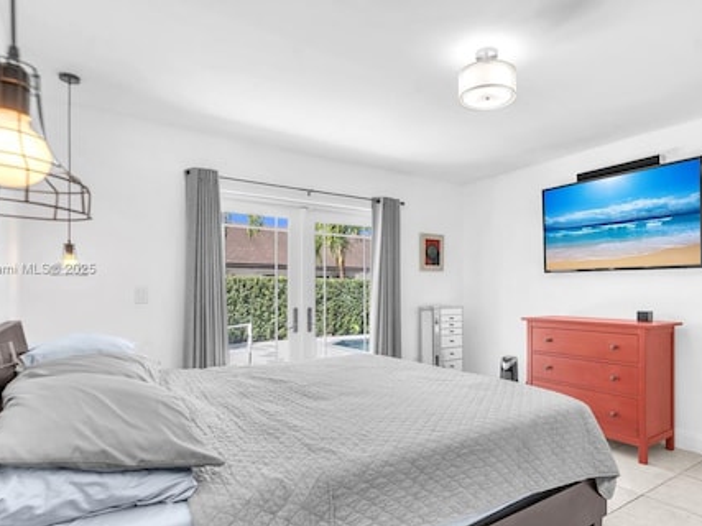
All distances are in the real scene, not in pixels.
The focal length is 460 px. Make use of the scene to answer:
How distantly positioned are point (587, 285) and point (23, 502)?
13.3 ft

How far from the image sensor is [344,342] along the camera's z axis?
472 cm

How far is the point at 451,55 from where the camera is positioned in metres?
2.46

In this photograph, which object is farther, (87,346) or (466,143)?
(466,143)

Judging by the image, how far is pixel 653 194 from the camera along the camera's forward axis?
10.9 feet

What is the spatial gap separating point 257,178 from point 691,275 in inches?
143

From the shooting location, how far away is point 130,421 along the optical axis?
1.25 m

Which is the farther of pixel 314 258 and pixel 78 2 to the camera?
pixel 314 258

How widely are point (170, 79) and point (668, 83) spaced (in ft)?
10.1

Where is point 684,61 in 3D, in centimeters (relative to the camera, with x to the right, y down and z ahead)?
(189, -114, 237)

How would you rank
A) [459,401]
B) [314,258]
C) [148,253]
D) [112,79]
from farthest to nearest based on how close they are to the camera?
1. [314,258]
2. [148,253]
3. [112,79]
4. [459,401]

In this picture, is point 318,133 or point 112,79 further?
point 318,133

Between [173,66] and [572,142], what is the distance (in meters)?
3.09

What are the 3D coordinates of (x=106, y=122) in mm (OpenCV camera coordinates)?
(-1730, -1010, 3578)

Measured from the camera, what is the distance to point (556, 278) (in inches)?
167

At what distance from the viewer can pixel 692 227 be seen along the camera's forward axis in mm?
3104

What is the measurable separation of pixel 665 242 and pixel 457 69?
2168mm

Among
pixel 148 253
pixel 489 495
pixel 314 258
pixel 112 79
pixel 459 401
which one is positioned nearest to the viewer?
pixel 489 495

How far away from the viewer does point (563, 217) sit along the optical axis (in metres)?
4.05

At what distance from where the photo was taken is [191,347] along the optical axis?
3.66 m

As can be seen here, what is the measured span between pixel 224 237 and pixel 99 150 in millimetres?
1074

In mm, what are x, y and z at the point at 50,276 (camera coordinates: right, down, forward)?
(-2010, 98, 3413)

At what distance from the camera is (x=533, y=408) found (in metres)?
1.91
